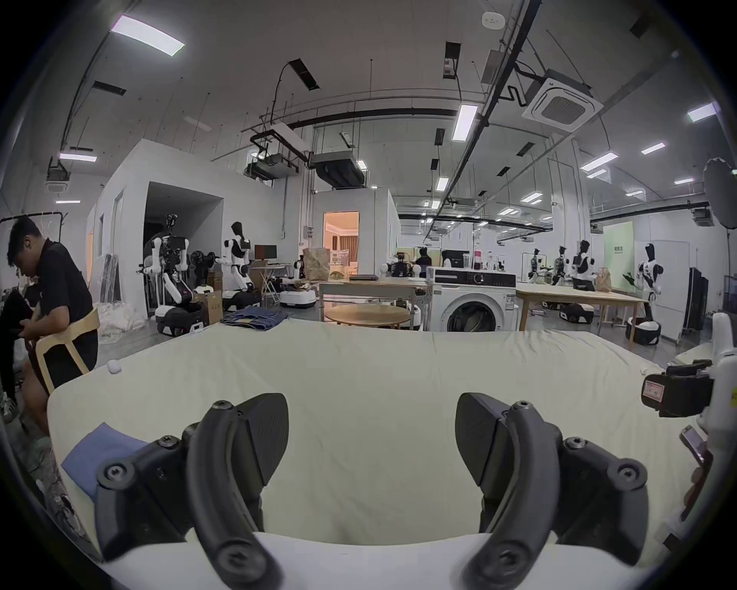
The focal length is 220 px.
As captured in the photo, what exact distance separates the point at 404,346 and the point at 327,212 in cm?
628.0

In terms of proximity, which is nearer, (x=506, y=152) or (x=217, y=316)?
(x=217, y=316)

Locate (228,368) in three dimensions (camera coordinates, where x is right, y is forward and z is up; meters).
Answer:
(-0.386, 0.502, -0.202)

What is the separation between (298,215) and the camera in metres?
5.768

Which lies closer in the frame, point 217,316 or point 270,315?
point 270,315

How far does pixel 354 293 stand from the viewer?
5.225 feet

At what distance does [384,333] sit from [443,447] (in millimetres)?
646

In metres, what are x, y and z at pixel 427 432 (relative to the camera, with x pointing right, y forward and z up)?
(0.107, 0.338, -0.248)

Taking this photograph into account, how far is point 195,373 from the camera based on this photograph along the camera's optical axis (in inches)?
17.49

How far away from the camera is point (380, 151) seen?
7.025 metres

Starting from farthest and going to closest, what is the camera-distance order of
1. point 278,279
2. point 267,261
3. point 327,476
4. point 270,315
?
1. point 267,261
2. point 278,279
3. point 270,315
4. point 327,476

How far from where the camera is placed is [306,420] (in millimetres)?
359

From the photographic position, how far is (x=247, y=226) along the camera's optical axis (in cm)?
469.8

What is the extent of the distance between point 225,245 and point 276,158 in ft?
9.692

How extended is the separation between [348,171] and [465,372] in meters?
5.621

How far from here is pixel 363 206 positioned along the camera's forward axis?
240.98 inches

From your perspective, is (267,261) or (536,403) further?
(267,261)

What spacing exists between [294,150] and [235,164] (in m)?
1.732

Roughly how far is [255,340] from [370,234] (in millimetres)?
5851

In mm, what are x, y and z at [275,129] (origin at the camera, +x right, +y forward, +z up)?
(-1735, 3057, 3094)

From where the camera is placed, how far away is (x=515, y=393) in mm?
426

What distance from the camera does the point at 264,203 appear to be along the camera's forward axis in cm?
521.3

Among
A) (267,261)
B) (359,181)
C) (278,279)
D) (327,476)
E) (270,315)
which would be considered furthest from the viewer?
(359,181)
